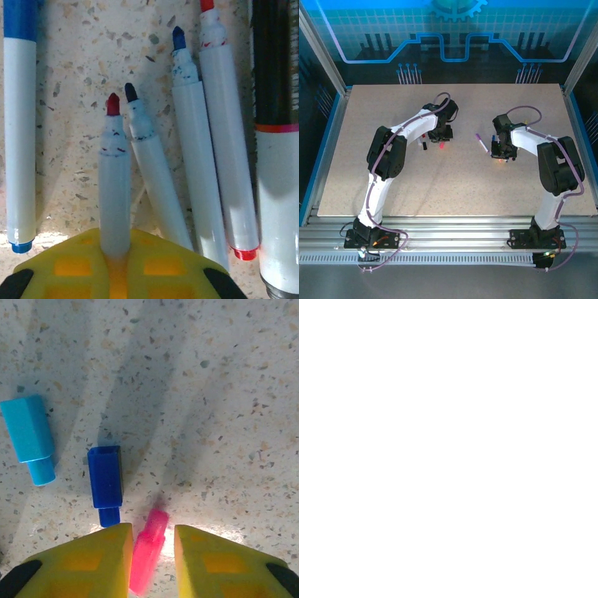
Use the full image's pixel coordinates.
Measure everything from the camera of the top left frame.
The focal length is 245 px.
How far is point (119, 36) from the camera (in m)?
0.075
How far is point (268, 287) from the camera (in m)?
0.084
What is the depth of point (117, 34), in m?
0.075
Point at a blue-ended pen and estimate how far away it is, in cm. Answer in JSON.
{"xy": [21, 124], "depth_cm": 7.6}
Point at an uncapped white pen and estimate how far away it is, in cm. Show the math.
Position in the image: (114, 181)
Endpoints: (114, 93), (114, 259)
Size in pixels = 259 - 93 = 166 px
True size ~ 4.8 cm
Depth = focal length * true size / size in pixels = 245 * 4.8 / 166 = 7.1 cm
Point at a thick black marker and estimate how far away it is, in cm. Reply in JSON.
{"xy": [284, 124], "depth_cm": 6.5}
